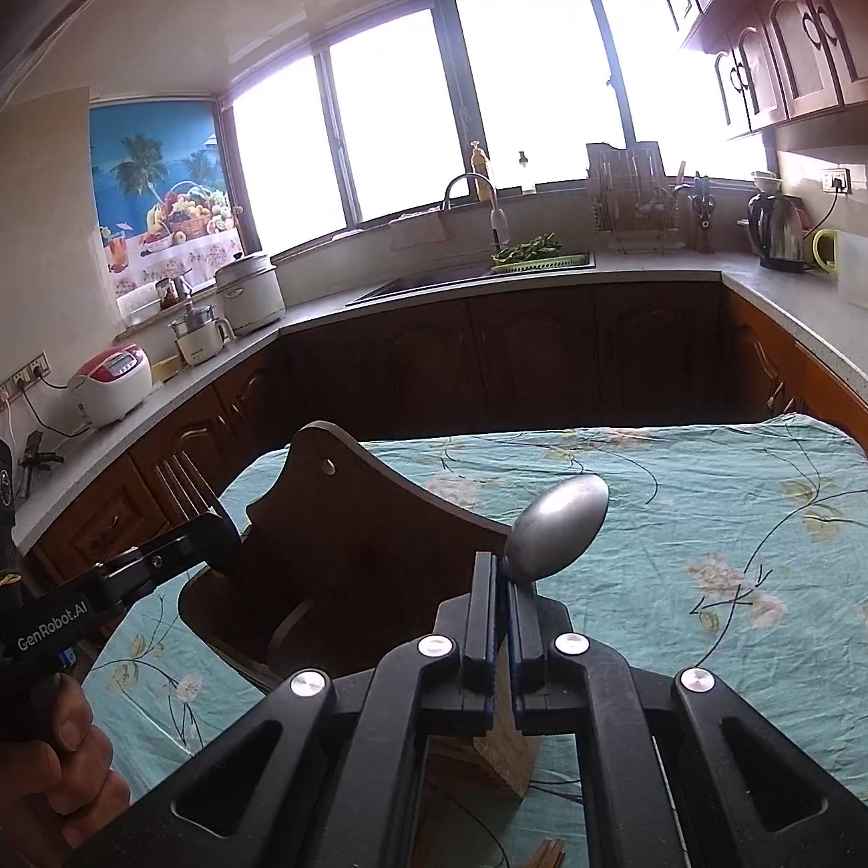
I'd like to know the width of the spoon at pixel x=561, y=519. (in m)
0.019 m.
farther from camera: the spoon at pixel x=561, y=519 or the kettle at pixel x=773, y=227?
The kettle.
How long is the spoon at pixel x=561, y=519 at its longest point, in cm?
3.8 cm.
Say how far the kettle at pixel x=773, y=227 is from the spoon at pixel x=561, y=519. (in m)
1.257 m.
